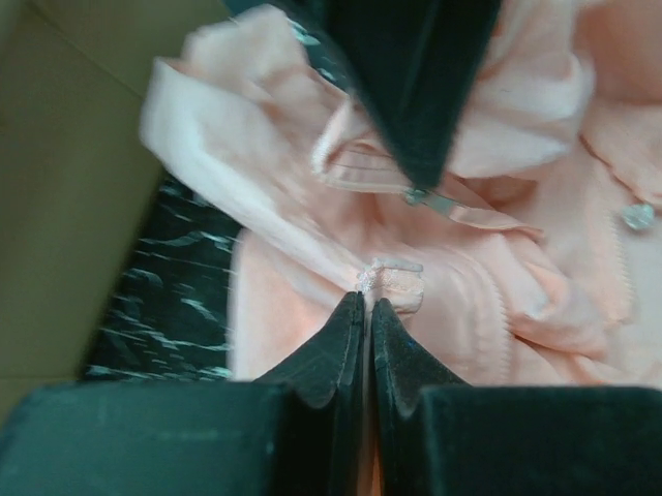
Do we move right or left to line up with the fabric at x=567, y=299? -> right
